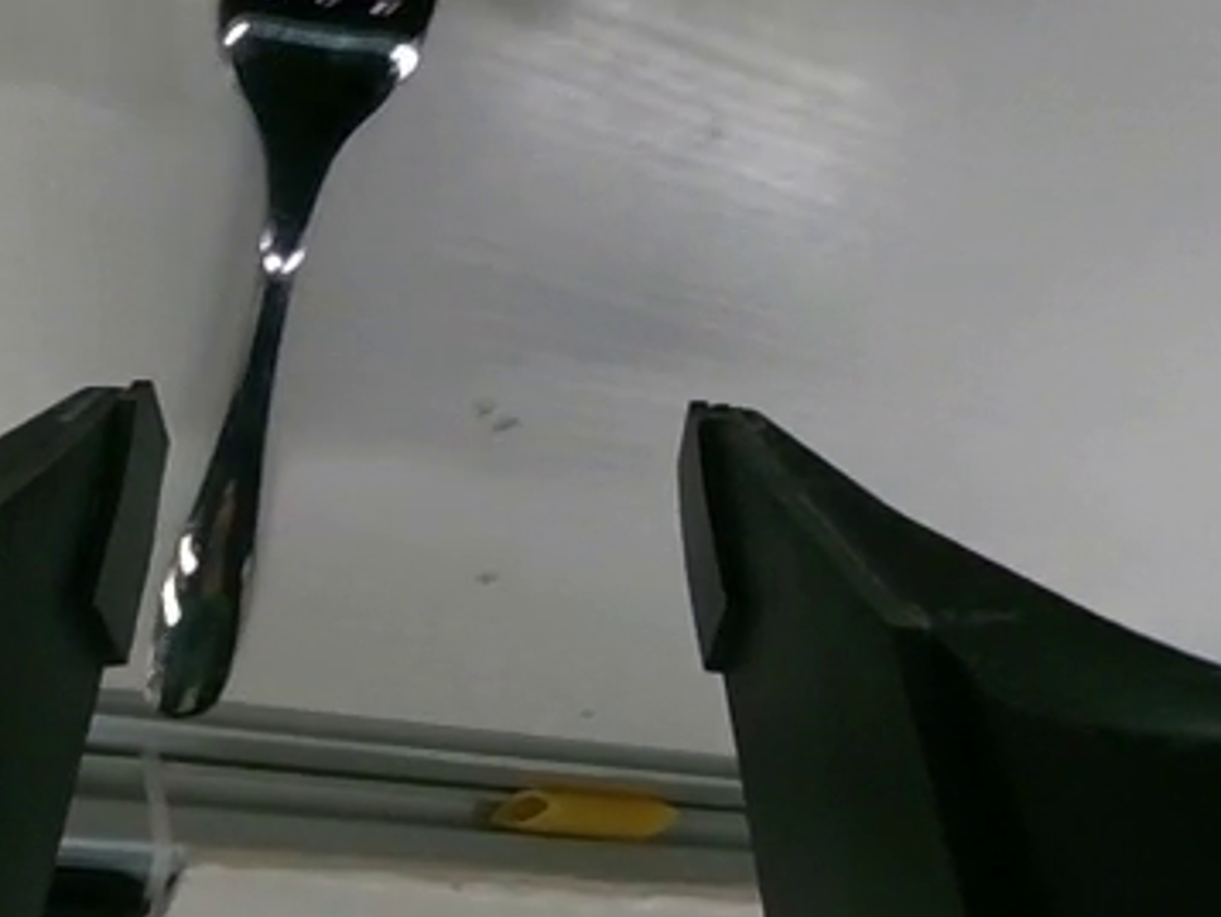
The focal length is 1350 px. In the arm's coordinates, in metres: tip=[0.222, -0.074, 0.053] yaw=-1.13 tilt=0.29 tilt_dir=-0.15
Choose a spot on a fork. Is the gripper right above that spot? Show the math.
Fork: at (316, 42)
Where the gripper would land: (370, 199)
Gap right in the picture ≈ -0.006 m
Gap up in the picture ≈ 0.026 m
Picture right, in the arm's axes = (cos(yaw), sin(yaw)) = (cos(-1.13), sin(-1.13)) = (0.427, -0.904)
Picture up, in the arm's axes = (-sin(yaw), cos(yaw)) = (0.904, 0.427)
Move = gap right * picture right + gap up * picture up = -0.006 * (0.427, -0.904) + 0.026 * (0.904, 0.427) = (0.021, 0.017) m
Goal = tip + move = (0.222, -0.074) + (0.021, 0.017) = (0.243, -0.057) m
Length of the move = sqrt(0.021^2 + 0.017^2) = 0.027 m
Lined up (within 0.02 m)? 0.027 >= 0.02, so no
